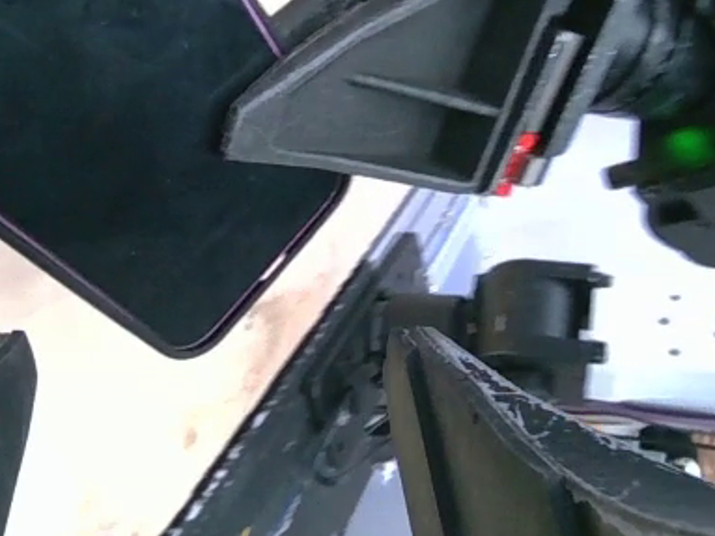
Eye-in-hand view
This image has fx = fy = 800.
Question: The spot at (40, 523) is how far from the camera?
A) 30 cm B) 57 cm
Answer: A

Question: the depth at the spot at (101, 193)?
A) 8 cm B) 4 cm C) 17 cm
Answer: C

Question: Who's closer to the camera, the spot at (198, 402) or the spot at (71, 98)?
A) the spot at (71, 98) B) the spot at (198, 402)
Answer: A

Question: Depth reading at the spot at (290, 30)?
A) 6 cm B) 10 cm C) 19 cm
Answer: C

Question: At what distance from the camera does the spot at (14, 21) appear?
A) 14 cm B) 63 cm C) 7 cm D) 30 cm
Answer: A

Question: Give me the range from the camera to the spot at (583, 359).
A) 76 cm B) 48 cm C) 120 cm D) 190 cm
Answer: B

